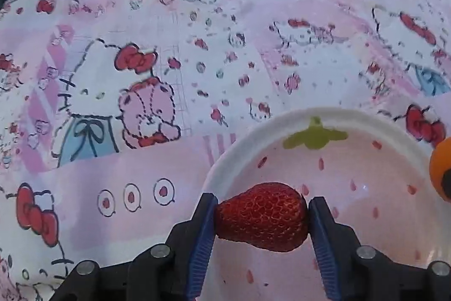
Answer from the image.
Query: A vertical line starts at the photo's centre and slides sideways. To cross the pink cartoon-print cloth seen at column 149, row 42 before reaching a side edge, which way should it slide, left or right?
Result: Left
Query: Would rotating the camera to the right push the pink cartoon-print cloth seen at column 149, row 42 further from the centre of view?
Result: Yes
